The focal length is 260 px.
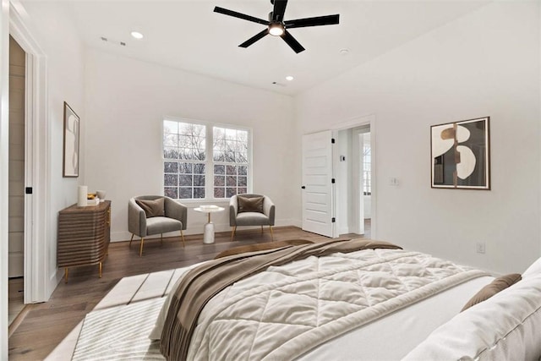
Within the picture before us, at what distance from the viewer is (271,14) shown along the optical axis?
2699 millimetres

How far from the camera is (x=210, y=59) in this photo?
4.32 meters

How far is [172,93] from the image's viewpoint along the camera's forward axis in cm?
471

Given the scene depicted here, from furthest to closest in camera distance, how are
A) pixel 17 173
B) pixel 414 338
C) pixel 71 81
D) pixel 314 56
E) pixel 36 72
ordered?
pixel 314 56, pixel 71 81, pixel 17 173, pixel 36 72, pixel 414 338

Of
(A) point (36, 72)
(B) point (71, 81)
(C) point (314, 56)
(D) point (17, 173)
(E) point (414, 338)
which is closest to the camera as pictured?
(E) point (414, 338)

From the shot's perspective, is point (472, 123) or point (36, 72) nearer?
point (36, 72)

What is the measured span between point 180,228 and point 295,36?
3.23m

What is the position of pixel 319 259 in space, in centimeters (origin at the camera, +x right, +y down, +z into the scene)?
(28, 45, 148)

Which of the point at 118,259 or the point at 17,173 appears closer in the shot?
the point at 17,173

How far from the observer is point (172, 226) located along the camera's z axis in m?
3.86

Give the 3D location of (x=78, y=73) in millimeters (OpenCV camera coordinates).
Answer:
(-2656, -1471, 3584)

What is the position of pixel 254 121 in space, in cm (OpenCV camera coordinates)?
(-35, -127, 558)

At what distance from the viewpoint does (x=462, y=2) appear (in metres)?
2.86

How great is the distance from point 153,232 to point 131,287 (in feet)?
4.03

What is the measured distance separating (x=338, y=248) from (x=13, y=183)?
3.27 metres

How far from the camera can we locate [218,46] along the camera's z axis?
3891 mm

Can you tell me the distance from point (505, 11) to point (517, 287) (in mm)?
3411

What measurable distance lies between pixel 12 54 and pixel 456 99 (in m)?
4.94

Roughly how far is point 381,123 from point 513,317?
3.84m

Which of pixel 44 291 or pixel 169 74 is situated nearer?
pixel 44 291

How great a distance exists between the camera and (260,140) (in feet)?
18.5

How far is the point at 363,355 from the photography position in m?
0.69

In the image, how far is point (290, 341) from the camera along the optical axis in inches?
28.4
